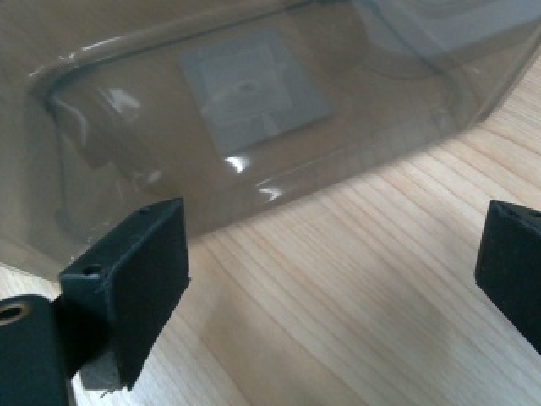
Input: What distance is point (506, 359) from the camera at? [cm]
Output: 10.0
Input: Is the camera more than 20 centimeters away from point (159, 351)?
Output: No.
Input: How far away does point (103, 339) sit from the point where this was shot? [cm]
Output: 6.5
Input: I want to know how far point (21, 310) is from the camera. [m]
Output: 0.061
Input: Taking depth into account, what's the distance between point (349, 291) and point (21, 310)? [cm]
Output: 8.5
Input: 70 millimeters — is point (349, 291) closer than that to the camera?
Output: No.
